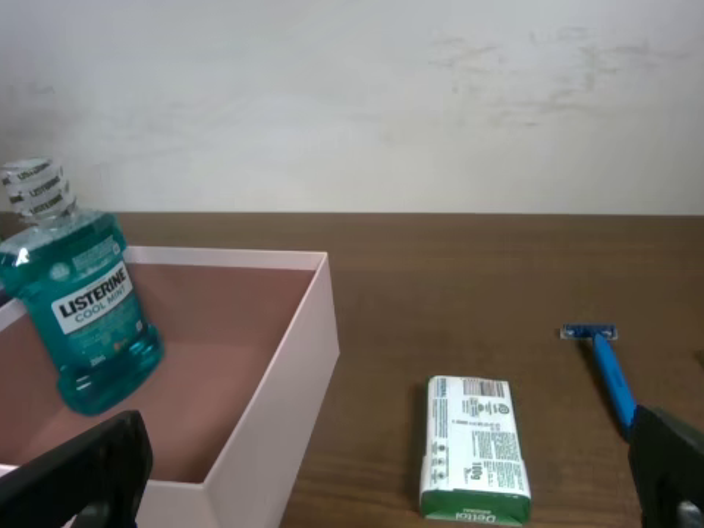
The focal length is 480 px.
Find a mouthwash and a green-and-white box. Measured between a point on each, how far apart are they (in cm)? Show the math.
Mouthwash: at (60, 266), depth: about 28.4 cm
Green-and-white box: at (474, 477), depth: about 24.7 cm
Gap across the image: about 26.5 cm
Depth gap = 28.4 - 24.7 = 3.7 cm
Distance = sqrt(gap across the image^2 + depth gap^2) = sqrt(26.5^2 + 3.7^2) = 26.8 cm
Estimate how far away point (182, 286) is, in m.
0.372
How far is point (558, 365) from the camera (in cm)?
35.9
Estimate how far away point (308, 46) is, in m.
0.548
